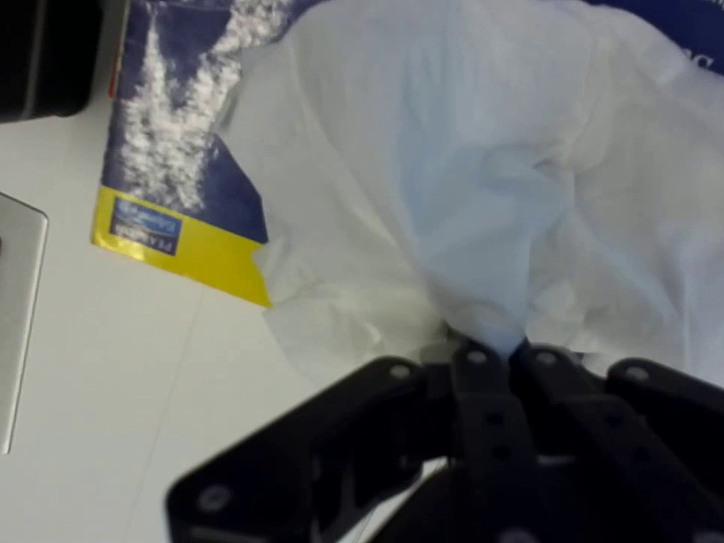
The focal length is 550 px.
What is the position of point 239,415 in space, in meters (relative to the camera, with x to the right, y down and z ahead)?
(-0.062, 0.074, 0.284)

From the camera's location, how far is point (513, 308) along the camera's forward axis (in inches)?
5.28

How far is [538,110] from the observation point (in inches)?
5.47

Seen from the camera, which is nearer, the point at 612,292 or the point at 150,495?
the point at 612,292

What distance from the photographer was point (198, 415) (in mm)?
289

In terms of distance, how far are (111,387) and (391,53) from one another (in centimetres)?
24.0

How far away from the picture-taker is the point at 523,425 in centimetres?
9.6

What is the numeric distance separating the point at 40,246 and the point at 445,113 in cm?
22.1

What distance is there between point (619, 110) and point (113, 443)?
0.973 ft

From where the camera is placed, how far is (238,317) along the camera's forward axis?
26.2 cm

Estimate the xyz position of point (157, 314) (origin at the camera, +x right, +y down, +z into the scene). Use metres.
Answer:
(-0.099, 0.021, 0.271)

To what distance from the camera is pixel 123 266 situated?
0.869 ft

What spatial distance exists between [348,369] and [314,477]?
6.6 cm

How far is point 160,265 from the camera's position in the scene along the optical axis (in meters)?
0.204

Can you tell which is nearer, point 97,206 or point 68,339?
point 97,206

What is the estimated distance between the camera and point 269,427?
0.102 meters

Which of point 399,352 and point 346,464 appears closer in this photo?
point 346,464

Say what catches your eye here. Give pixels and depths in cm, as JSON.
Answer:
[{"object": "napkin", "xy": [523, 174], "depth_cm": 13.8}]
